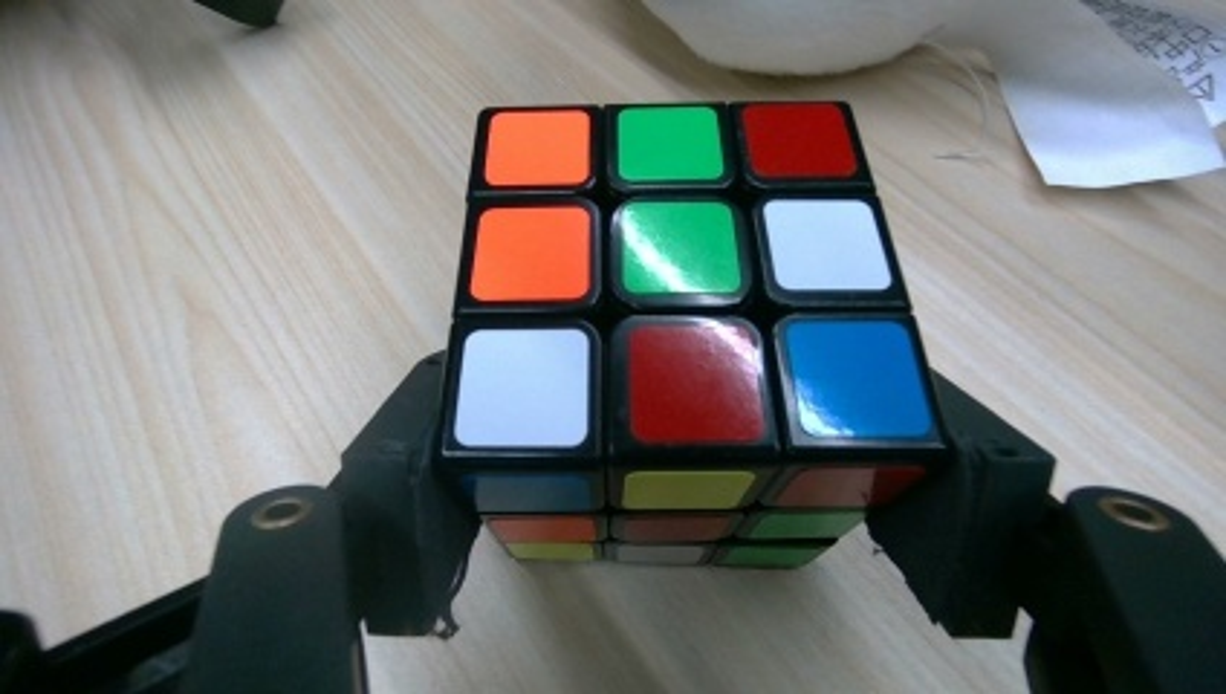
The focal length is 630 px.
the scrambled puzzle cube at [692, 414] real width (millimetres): 51
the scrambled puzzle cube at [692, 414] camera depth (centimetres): 6.4
